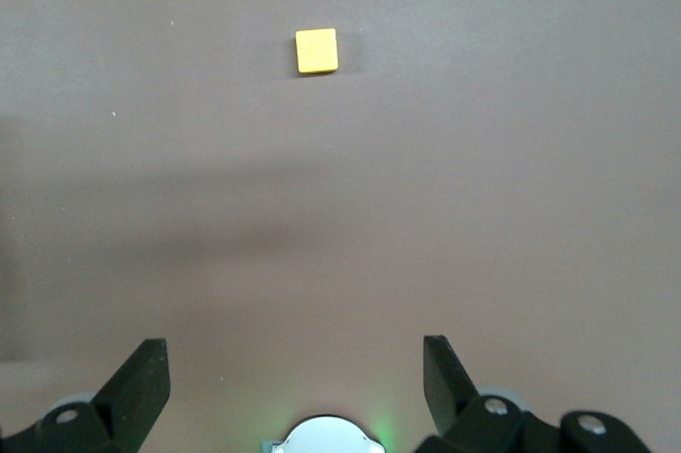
The z-distance from the camera to the yellow block @ [315, 44] is 54.2 centimeters.
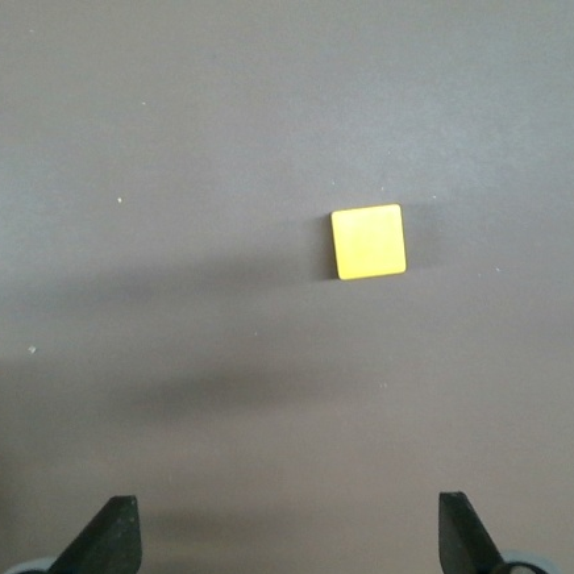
The z-distance from the camera to the yellow block @ [367, 233] is 36.6 centimeters.
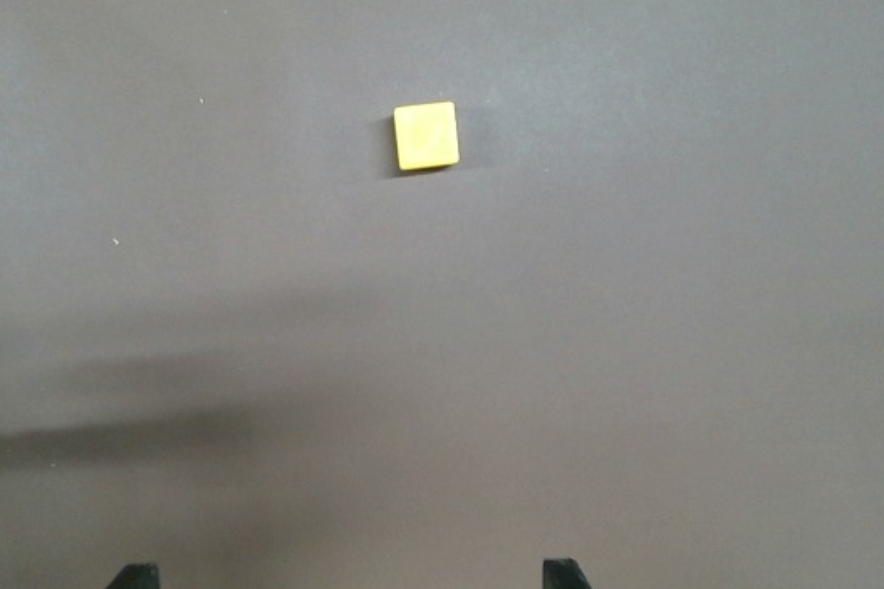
The z-distance from the camera to the yellow block @ [426, 130] is 53.3 centimeters.
